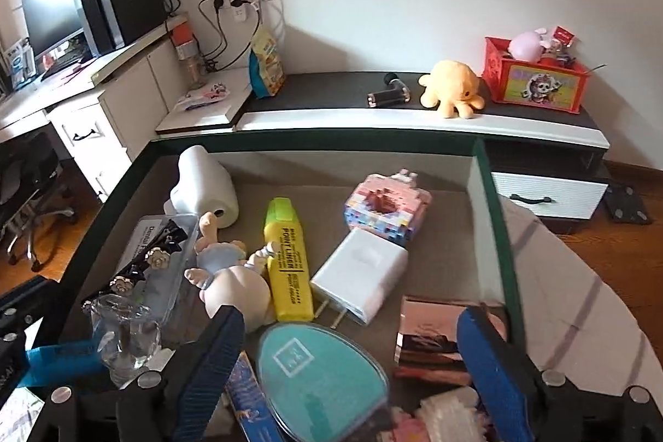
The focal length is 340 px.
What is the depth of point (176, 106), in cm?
102.1
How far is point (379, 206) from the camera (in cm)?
22.7
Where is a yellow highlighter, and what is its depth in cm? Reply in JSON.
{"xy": [289, 271], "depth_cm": 20.1}
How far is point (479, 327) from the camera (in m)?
0.097
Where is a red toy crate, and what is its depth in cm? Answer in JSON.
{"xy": [547, 86], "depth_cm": 87.4}
